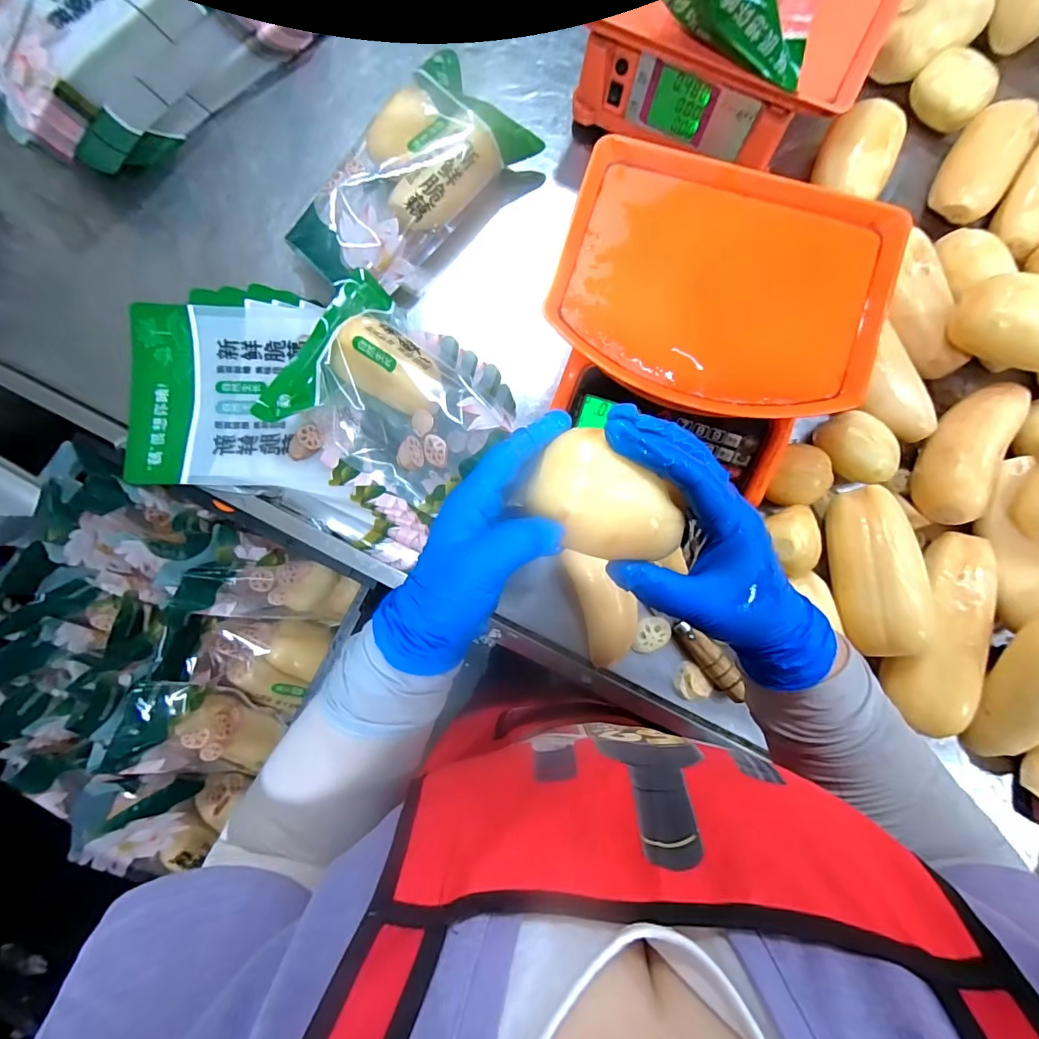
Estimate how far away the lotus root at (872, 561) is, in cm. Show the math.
Endpoints: (856, 487), (898, 658)
Real size ≈ 17.0 cm
Apparent size = √((898 − 856)² + (658 − 487)²) = 176 px
Focal length ≈ 480 px
Depth = focal length × real size ÷ apparent size = 480 × 17.0 ÷ 176 = 46.4 cm
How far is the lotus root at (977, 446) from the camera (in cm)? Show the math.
Endpoints: (997, 384), (935, 523)
Real size ≈ 15.2 cm
Apparent size = √((997 − 935)² + (523 − 384)²) = 152 px
Depth = focal length × real size ÷ apparent size = 480 × 15.2 ÷ 152 = 48.0 cm
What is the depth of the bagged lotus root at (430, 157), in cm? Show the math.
Endpoints: (316, 271), (489, 103)
Real size ≈ 26.9 cm
Apparent size = √((489 − 316)² + (271 − 103)²) = 241 px
Depth = focal length × real size ÷ apparent size = 480 × 26.9 ÷ 241 = 53.6 cm
